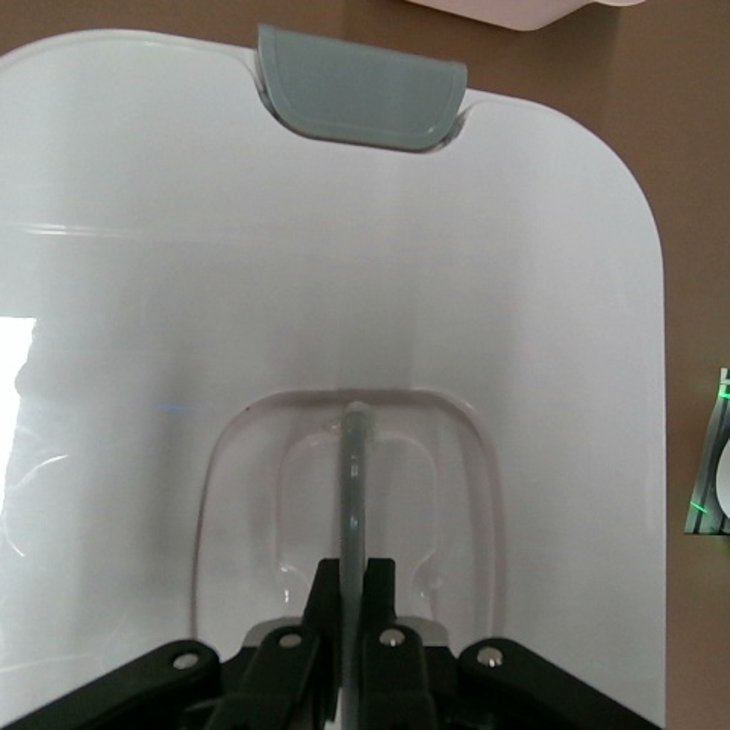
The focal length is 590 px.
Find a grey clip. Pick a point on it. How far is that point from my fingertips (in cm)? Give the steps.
Where the fingertips would meet: pixel (354, 594), depth ~ 16.4 cm
Grey clip: pixel (333, 90), depth ~ 18.5 cm
Forward = object depth - fingertip depth = 18.5 - 16.4 = 2.1 cm
Right of the fingertips ~ -0.8 cm
Down from the fingertips ~ -15.1 cm
Distance = sqrt(forward**2 + right**2 + down**2) = sqrt(2.1**2 + (-0.8)**2 + (-15.1)**2) = 15.3 cm
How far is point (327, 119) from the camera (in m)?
0.19
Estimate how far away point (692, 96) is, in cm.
57.4
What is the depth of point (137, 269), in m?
0.18
